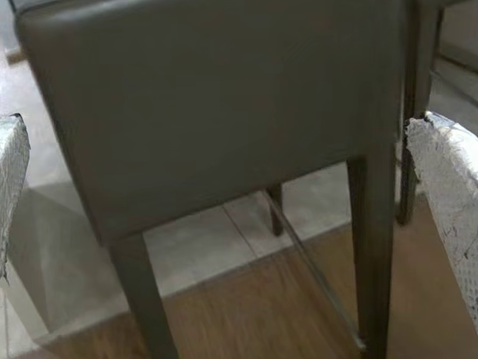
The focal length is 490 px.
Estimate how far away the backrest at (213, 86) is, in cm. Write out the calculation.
True span ~ 35.9 cm
Endpoints: (55, 128), (403, 37)
Span in pixels = sqrt((403 - 55)**2 + (128 - 37)**2) = 360 px
Distance from the camera = focal length * true span / span in pixels = 490 * 35.9 / 360 = 48.9 cm
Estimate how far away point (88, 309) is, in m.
1.134
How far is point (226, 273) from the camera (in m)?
1.146
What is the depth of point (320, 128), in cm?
53.5
